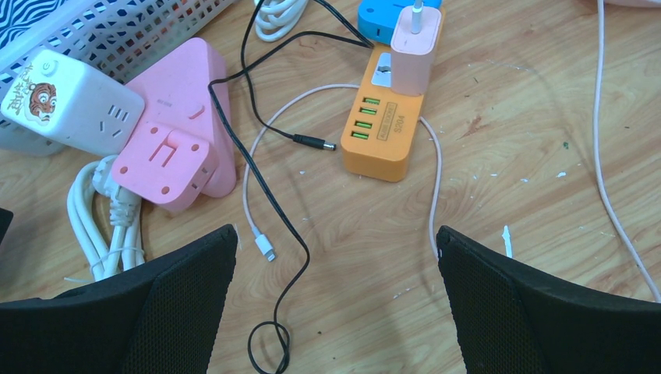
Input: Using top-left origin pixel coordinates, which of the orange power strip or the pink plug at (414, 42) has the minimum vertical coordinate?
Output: the pink plug
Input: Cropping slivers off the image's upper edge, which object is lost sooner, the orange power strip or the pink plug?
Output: the pink plug
